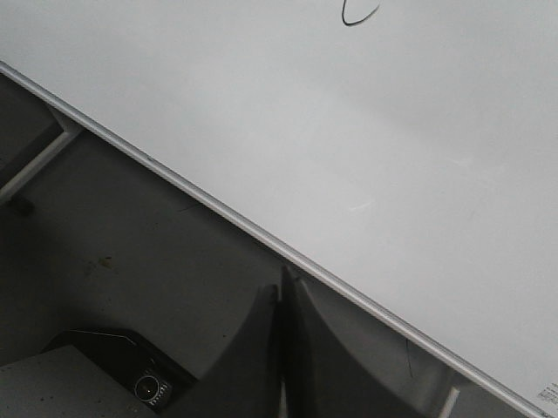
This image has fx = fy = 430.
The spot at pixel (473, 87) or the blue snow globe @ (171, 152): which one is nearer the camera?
Not visible

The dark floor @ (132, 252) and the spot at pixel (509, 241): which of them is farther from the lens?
dark floor @ (132, 252)

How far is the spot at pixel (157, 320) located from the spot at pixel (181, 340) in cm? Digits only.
7.4

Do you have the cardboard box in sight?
No

